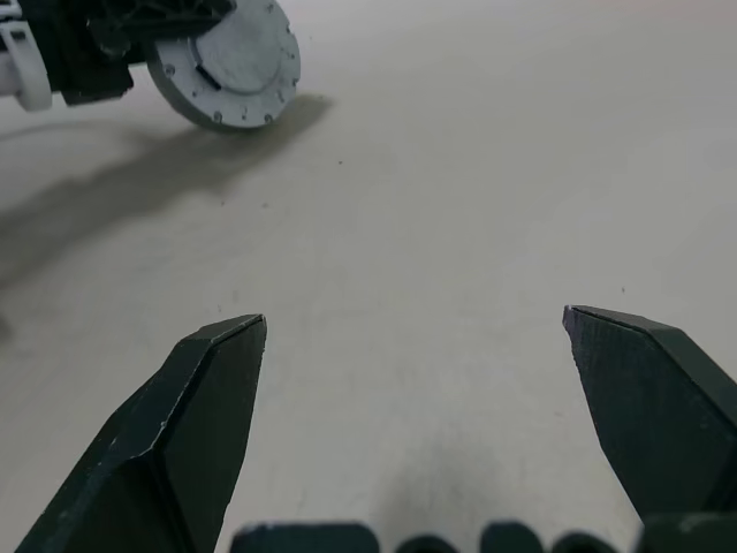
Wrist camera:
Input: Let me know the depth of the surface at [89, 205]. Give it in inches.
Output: 9.6 inches
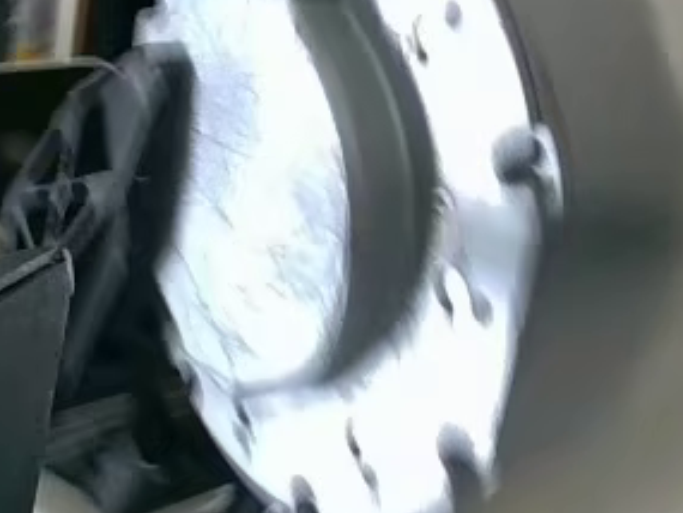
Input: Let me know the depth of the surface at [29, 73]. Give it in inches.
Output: 7.9 inches
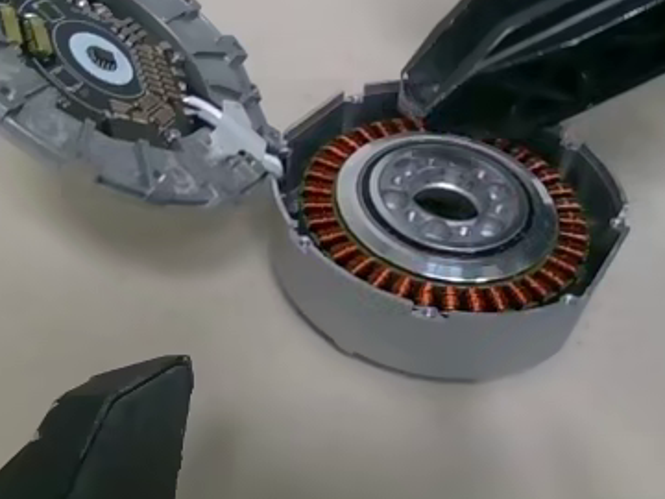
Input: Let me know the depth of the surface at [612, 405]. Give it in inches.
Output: 6.5 inches
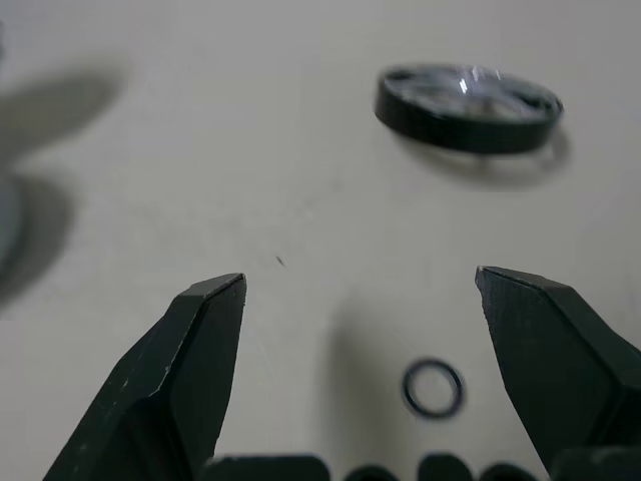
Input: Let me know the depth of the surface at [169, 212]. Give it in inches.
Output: 6.9 inches
